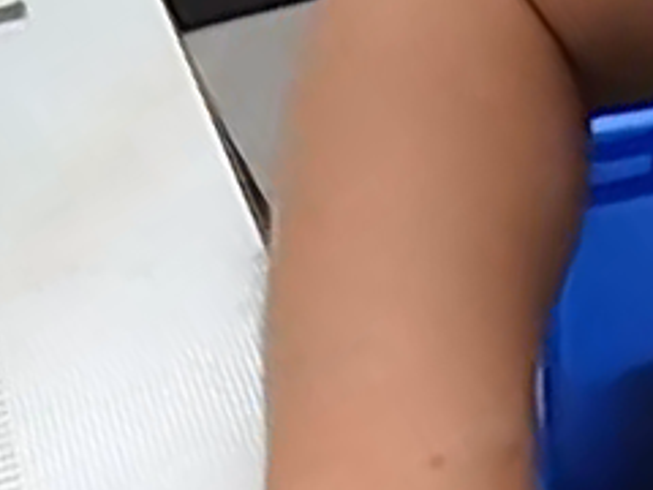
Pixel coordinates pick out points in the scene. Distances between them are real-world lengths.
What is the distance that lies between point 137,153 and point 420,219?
0.124 metres

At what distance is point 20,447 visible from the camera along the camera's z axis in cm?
34.4

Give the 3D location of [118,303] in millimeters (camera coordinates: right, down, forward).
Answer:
(-48, 13, 378)

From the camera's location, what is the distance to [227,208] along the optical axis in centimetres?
39.7

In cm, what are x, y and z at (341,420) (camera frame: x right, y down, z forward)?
(0.3, 3.1, 29.0)

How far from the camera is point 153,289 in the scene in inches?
14.85

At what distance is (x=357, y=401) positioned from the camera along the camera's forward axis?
0.953 ft

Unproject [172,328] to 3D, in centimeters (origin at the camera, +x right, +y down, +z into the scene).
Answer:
(-3.4, 1.8, 36.8)

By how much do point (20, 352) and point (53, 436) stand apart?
0.028 m

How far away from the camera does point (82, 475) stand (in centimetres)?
33.6

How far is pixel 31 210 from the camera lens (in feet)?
1.327

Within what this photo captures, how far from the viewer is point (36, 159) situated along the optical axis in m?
0.421

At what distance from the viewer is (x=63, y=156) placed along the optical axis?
42.1 cm

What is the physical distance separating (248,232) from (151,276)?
0.028 metres

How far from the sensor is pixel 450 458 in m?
0.278

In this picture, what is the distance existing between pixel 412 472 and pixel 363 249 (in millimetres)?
50
